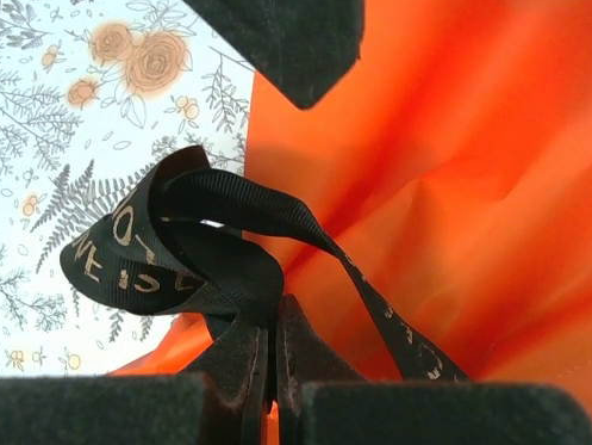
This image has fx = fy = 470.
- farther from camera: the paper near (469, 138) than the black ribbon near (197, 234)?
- yes
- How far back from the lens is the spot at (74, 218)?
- 28.5cm
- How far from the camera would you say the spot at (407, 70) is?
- 19.1cm
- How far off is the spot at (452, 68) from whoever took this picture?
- 19.5cm
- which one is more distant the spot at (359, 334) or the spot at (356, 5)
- the spot at (359, 334)
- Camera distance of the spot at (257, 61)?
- 7.0cm
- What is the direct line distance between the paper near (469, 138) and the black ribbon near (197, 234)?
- 12.1cm
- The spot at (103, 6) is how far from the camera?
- 32.4cm
